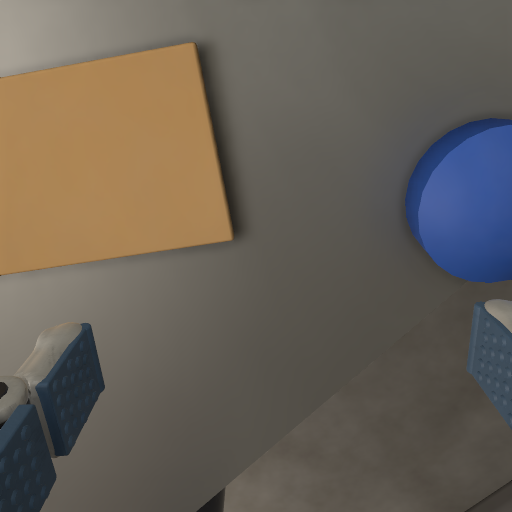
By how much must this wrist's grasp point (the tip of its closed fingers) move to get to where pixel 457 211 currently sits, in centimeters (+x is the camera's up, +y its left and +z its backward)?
(5.0, -10.5, -12.8)

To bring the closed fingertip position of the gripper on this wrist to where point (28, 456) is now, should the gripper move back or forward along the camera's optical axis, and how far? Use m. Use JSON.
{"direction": "back", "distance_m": 0.038}

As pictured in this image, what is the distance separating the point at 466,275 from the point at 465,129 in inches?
3.42

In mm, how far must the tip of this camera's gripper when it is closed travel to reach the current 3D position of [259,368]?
227

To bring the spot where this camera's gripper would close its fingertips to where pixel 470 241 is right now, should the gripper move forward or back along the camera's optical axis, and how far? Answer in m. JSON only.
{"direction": "forward", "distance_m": 0.132}

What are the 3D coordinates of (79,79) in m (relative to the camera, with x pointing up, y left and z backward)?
(0.101, 0.101, -0.272)

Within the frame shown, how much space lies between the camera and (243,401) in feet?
1.210

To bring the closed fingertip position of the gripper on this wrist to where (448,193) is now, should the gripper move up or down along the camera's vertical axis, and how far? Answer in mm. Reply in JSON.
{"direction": "up", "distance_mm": 60}

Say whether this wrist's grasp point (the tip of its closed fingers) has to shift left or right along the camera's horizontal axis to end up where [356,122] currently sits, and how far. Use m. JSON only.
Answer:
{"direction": "right", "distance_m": 0.053}

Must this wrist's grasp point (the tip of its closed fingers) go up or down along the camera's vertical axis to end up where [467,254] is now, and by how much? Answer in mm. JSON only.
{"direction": "up", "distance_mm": 26}

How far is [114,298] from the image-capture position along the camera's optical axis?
1.101 feet

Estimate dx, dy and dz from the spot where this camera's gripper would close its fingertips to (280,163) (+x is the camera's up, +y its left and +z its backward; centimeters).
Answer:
(8.3, -0.8, -16.0)

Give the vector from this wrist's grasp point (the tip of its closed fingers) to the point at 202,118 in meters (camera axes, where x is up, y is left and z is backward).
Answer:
(0.106, 0.039, -0.142)

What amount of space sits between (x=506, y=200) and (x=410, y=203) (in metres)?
0.055

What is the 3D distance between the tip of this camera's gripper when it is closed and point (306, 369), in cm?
22.9

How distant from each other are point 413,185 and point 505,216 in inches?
2.18

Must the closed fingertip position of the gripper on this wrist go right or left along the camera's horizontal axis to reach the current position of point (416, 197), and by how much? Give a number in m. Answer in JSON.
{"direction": "right", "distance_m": 0.088}

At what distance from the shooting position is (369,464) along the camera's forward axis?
1.395m

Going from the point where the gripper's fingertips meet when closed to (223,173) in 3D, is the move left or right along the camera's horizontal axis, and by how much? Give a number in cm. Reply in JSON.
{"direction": "left", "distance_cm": 2.8}

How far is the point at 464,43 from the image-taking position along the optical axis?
0.884ft
